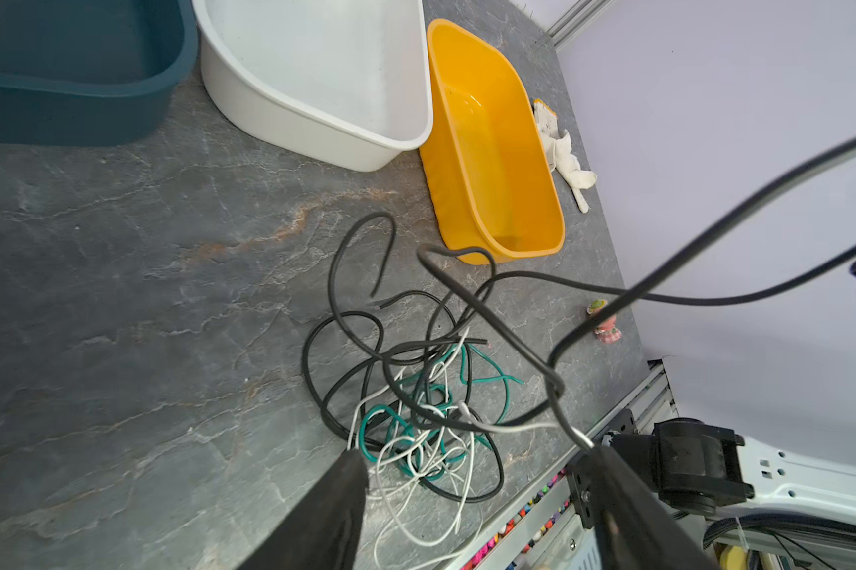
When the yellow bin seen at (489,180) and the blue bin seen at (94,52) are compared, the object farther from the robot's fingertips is the yellow bin.
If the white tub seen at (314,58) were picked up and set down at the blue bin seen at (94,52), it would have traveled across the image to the left.
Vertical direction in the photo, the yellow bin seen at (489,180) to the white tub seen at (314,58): up.
